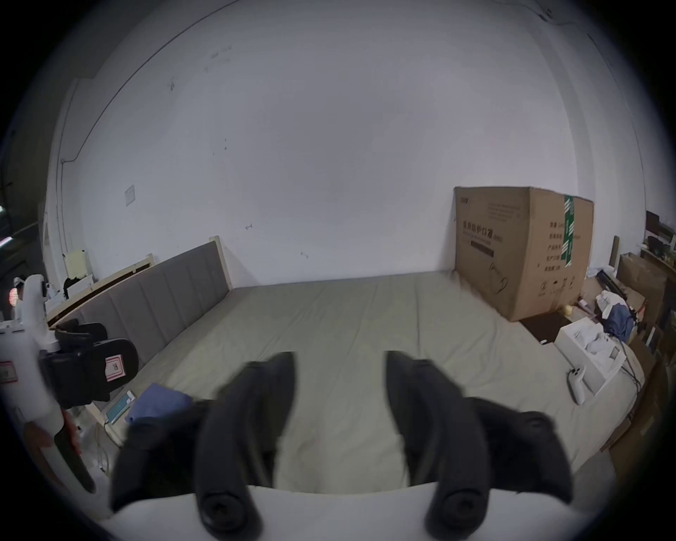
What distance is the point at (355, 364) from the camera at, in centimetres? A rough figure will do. ~55 cm
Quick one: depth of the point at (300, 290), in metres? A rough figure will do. ~1.11 m
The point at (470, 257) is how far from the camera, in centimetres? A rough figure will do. ~90 cm
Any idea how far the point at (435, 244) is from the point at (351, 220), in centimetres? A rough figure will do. ~51 cm
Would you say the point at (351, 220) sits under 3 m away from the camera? yes
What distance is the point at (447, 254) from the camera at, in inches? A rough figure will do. ~43 in
